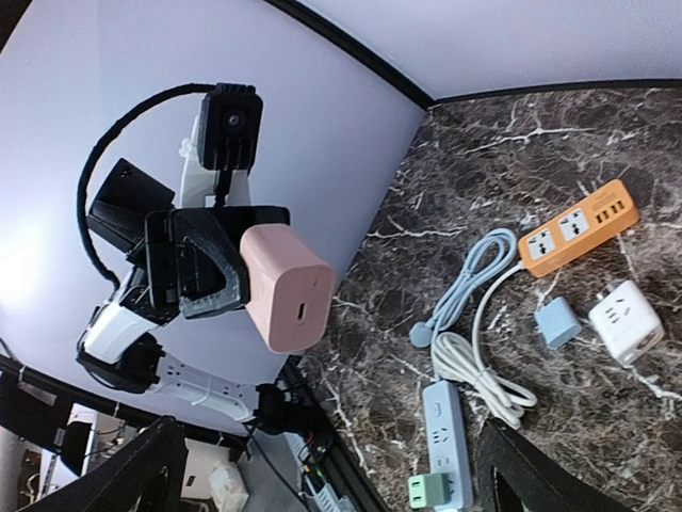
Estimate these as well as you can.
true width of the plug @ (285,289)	3.6 cm
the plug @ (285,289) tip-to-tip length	5.8 cm
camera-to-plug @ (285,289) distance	13.7 cm
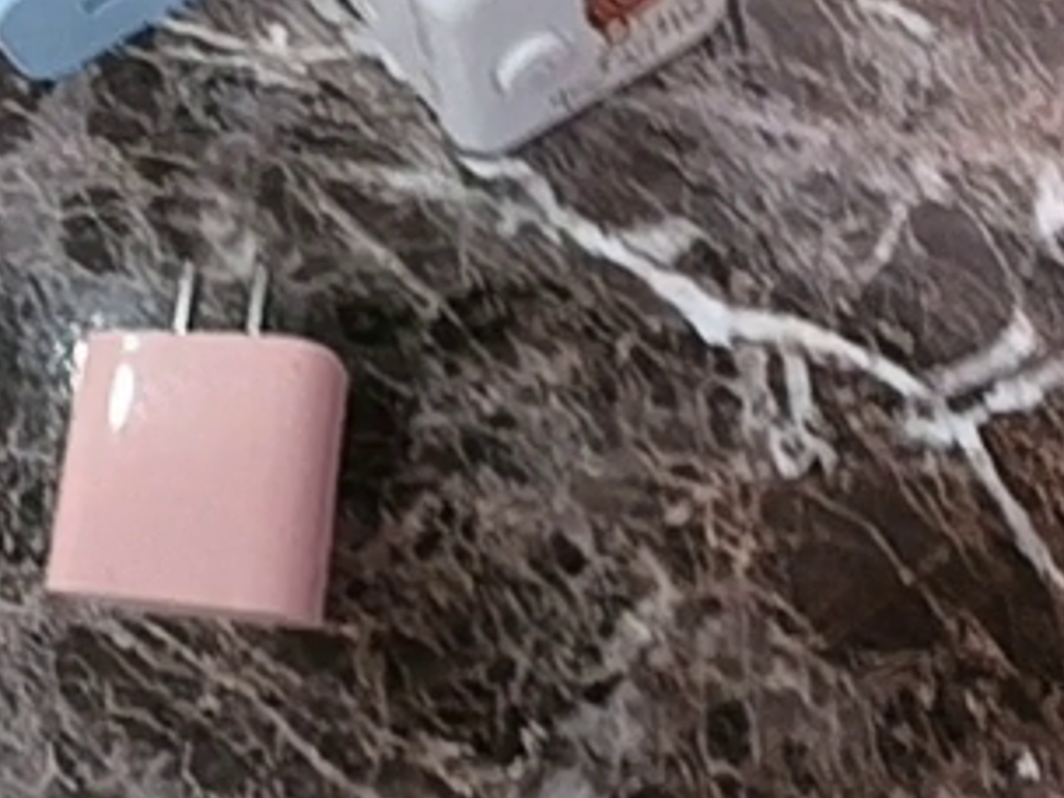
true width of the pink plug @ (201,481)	4.2 cm
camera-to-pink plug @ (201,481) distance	17.8 cm
